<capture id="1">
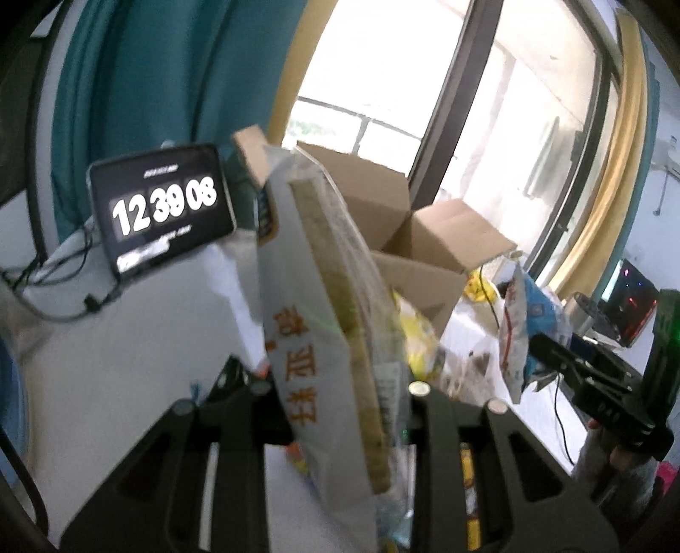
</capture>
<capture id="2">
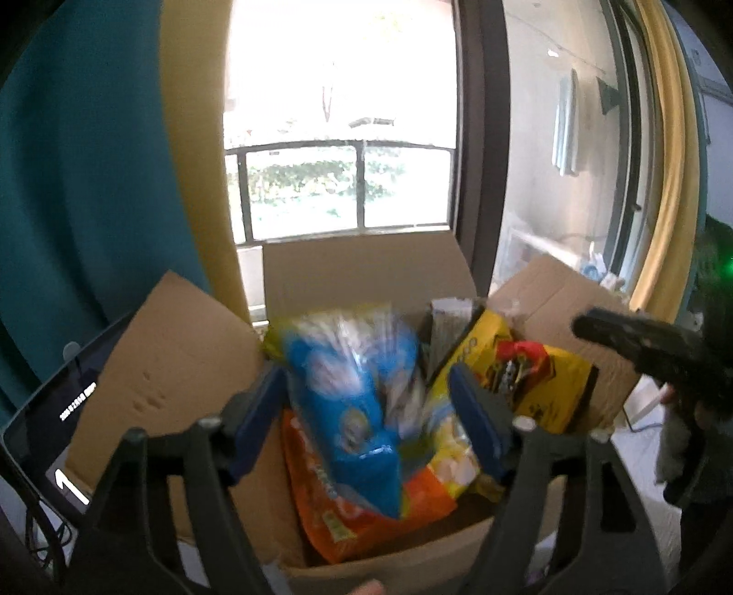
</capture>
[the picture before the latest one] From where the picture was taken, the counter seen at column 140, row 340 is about 9 in away.
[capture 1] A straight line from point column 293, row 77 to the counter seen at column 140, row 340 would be 18 in long.
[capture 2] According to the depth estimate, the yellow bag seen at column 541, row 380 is 9 in from the camera.
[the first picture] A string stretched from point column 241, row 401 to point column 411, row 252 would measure 19 in.
